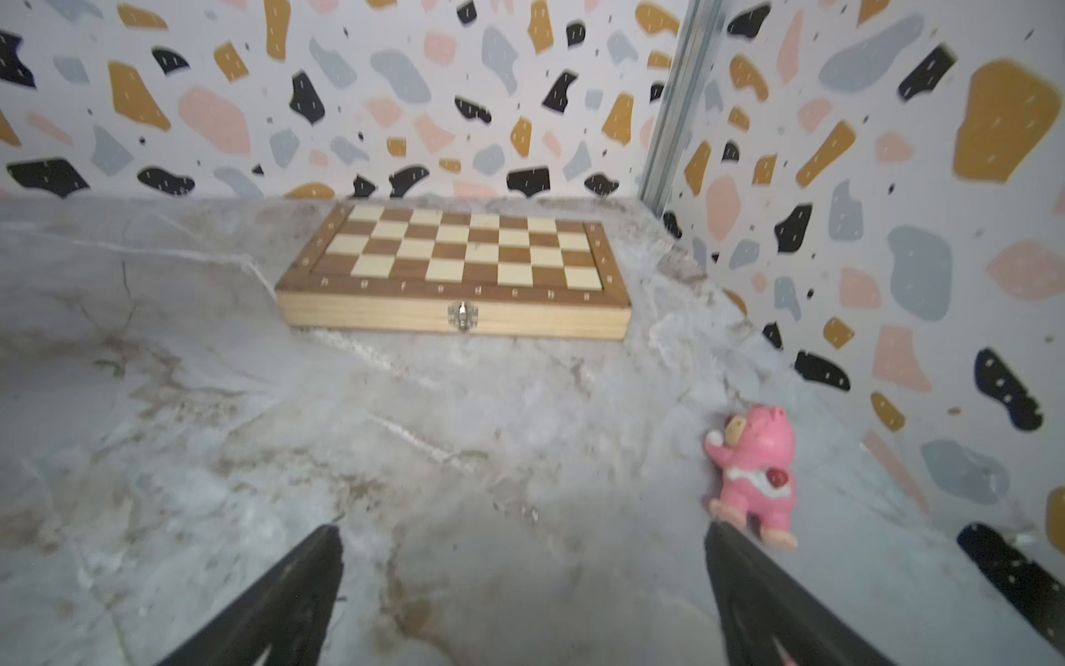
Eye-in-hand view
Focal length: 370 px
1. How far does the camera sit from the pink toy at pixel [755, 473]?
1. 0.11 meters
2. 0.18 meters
2.
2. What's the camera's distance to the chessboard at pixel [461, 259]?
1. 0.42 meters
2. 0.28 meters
2.
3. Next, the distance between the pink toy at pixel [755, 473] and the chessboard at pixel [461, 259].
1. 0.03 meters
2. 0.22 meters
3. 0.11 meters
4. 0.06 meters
2.
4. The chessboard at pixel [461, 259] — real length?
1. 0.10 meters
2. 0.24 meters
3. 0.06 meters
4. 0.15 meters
2.
